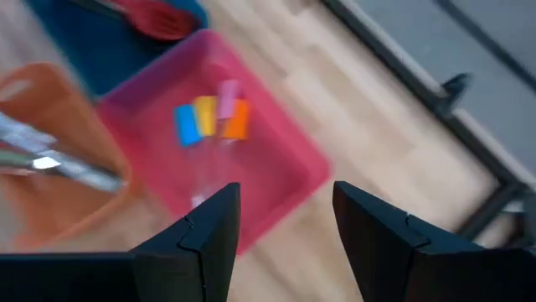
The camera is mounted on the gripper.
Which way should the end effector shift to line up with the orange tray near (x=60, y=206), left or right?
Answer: Left
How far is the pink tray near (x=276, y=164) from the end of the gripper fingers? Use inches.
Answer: About 11.0 inches
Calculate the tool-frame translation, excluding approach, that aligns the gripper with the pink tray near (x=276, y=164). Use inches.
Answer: Right: 0.1 inches, down: 4.0 inches
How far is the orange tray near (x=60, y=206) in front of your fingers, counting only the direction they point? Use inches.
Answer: About 8.6 inches
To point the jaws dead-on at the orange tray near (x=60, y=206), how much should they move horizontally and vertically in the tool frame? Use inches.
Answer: Left: 11.4 inches, down: 5.8 inches
